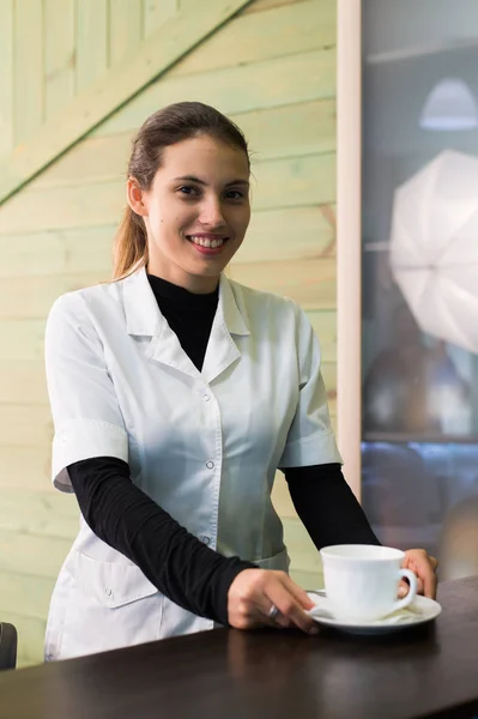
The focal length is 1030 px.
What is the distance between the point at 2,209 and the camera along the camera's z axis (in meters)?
3.34

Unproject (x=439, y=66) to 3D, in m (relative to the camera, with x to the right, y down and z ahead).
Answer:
(0.44, -0.65, 2.28)

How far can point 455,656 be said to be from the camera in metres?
1.11

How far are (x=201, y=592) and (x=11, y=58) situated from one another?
8.33ft

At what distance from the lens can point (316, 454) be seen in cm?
171

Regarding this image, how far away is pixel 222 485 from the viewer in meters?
1.66

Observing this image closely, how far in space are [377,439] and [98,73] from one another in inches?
60.2

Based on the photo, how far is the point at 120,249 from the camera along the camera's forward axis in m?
1.88

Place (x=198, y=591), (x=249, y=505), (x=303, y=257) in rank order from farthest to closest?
(x=303, y=257) → (x=249, y=505) → (x=198, y=591)

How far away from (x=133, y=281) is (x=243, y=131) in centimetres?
120

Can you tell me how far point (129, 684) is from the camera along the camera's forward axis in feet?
3.28

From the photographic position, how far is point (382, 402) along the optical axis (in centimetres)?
233

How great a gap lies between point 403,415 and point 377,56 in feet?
2.67

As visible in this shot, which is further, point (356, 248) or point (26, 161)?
point (26, 161)

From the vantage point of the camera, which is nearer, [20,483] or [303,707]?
[303,707]

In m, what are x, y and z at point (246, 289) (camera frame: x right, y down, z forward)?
(0.01, -0.13, 1.85)

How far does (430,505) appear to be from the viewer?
229 centimetres

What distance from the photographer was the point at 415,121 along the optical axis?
2314mm

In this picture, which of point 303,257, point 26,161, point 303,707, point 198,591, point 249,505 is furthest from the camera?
point 26,161

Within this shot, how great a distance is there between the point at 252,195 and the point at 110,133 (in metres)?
0.59

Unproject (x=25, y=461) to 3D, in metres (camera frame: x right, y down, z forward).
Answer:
(-0.68, 0.33, 3.28)

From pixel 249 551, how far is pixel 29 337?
1.77 m

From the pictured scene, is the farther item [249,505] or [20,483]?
[20,483]
